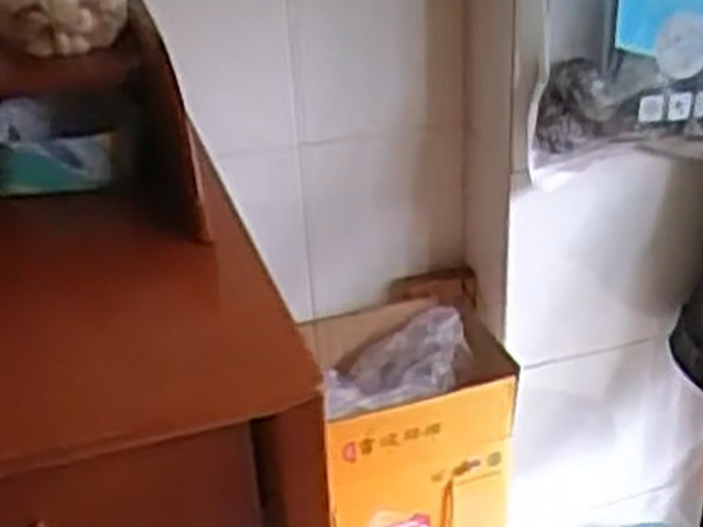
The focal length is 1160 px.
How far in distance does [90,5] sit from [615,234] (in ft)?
2.21

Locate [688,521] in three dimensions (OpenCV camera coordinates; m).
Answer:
(0.459, 0.351, 1.525)

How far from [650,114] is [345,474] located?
0.47 metres

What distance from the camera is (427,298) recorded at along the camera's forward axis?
1314mm

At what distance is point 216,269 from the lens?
0.98 metres

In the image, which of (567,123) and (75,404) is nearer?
(75,404)

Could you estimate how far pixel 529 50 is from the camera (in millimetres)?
1172

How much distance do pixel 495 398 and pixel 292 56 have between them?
0.39m

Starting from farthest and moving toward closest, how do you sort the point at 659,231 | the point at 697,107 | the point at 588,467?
the point at 588,467 > the point at 659,231 > the point at 697,107

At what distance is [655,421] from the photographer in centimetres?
145.2

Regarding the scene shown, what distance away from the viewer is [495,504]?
1254 mm

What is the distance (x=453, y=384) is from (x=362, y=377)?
0.13 metres

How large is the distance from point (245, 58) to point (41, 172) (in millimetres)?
256

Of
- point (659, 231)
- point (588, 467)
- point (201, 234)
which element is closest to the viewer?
point (201, 234)

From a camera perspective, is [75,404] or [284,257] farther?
[284,257]

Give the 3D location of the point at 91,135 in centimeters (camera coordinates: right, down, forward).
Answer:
(-21.3, -10.3, 102.5)

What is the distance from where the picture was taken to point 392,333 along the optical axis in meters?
1.29

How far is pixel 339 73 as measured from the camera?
1.23 m

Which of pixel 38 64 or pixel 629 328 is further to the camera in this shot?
pixel 629 328

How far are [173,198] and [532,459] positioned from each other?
0.70 meters

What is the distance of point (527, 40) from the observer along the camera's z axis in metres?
1.17

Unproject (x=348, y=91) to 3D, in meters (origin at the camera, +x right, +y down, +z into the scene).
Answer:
(-0.001, -0.174, 1.231)

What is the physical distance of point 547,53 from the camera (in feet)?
3.83
